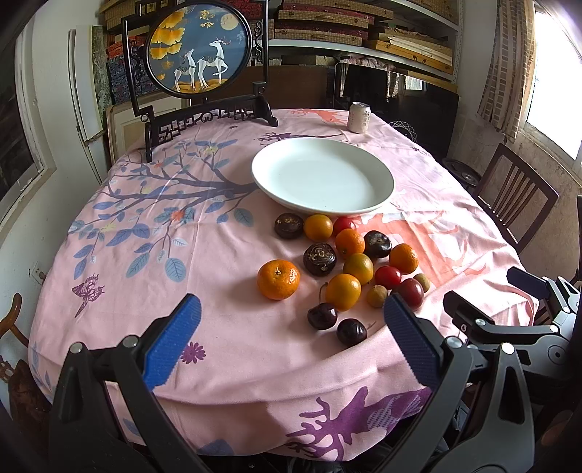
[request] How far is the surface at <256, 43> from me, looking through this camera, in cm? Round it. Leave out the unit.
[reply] 47
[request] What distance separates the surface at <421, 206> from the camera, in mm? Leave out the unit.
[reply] 361
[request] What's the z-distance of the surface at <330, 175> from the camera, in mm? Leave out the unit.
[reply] 408
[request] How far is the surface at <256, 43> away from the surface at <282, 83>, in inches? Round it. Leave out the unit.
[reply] 27
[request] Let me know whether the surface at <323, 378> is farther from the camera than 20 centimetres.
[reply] No
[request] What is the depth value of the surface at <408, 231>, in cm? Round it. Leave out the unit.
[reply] 32
